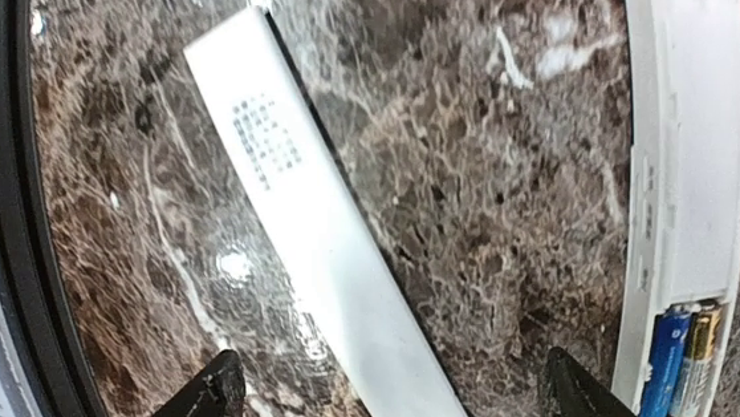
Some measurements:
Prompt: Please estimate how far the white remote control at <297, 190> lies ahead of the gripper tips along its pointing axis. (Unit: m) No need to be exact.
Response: 0.05 m

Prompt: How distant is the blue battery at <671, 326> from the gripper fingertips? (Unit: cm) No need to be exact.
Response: 7 cm

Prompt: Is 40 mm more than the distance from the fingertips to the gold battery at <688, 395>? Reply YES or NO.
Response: NO

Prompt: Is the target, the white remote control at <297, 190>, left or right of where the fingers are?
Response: left

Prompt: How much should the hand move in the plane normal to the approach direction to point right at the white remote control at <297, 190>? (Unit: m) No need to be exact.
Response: left: 0.03 m, up: 0.02 m

